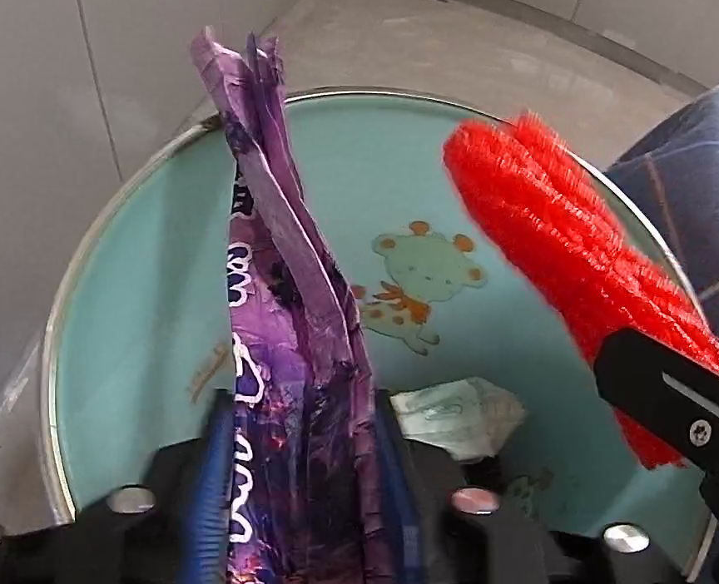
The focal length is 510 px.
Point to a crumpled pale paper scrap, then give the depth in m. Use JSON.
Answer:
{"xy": [456, 409], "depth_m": 0.253}

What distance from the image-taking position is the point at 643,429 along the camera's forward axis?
0.108 metres

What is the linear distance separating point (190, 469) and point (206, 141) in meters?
0.127

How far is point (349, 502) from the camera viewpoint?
106mm

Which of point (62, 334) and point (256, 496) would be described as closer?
point (256, 496)

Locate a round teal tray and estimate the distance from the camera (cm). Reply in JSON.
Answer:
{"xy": [149, 265], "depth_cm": 17.1}

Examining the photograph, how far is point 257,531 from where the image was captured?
0.098m

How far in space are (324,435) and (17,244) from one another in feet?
1.998

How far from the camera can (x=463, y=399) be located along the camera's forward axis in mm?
254

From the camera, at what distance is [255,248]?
0.455 feet

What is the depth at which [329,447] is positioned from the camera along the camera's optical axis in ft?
0.373

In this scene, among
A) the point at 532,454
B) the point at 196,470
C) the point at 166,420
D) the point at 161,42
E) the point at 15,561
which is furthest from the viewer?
the point at 161,42

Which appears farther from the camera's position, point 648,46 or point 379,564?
point 648,46

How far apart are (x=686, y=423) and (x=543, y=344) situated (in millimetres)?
157

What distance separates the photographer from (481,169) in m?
0.130

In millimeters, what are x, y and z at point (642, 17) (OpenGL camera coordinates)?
(971, 888, -1344)

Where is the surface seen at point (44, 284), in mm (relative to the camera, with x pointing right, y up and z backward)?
(-446, 8, -634)

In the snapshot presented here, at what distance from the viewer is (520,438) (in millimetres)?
260

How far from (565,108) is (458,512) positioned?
1474 millimetres
